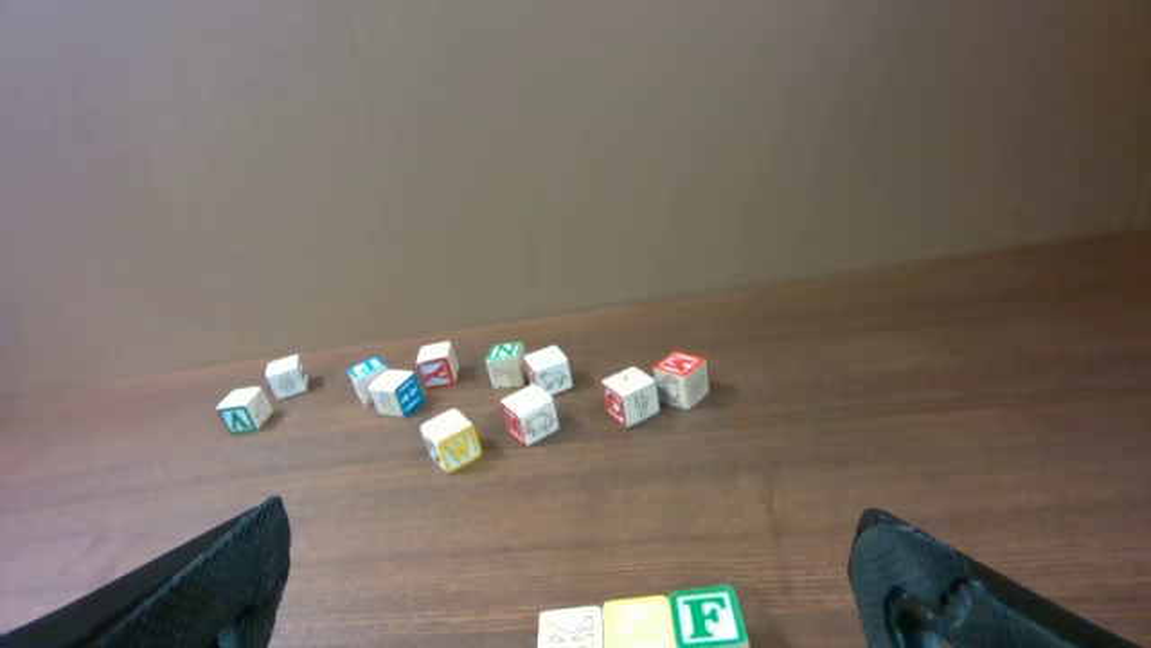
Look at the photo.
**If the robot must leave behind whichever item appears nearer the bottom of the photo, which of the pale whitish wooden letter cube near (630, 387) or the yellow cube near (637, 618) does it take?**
the pale whitish wooden letter cube

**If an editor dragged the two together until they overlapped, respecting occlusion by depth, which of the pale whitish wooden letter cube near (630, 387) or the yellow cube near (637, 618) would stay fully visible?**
the yellow cube

